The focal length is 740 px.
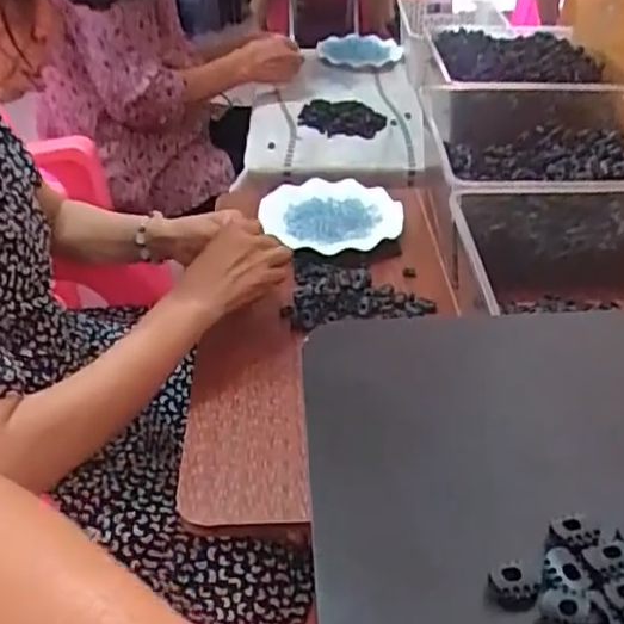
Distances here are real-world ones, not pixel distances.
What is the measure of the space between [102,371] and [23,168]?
384 mm

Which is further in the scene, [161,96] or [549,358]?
[161,96]

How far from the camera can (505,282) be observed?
0.94 m

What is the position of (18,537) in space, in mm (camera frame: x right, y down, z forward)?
(-115, 88, 291)

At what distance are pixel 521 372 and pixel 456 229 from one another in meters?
0.33

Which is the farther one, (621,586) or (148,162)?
(148,162)

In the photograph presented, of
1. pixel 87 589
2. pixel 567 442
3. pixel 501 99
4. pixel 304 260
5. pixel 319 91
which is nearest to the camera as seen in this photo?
pixel 87 589

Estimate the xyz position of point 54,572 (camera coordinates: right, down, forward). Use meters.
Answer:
(-0.097, 0.098, 0.279)

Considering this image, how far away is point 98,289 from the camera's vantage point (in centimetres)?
104.3

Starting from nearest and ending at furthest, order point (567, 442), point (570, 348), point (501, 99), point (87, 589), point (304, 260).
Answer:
point (87, 589), point (570, 348), point (567, 442), point (304, 260), point (501, 99)

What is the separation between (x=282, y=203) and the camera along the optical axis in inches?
40.46

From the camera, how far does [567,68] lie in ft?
4.10

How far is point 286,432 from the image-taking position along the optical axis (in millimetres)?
689

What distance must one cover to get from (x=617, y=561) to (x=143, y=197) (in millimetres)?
1327

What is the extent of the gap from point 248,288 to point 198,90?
2.532 feet

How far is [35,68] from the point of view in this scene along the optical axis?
0.74 meters

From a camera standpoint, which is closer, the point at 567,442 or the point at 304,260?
the point at 567,442

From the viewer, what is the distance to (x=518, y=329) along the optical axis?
1.594 ft

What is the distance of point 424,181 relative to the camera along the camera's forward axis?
3.991 ft

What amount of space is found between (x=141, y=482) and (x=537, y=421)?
44.2 centimetres

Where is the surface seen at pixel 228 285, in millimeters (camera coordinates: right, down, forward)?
(-83, -26, 737)

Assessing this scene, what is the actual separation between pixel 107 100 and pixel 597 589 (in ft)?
3.94

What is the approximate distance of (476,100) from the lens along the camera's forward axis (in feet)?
3.61
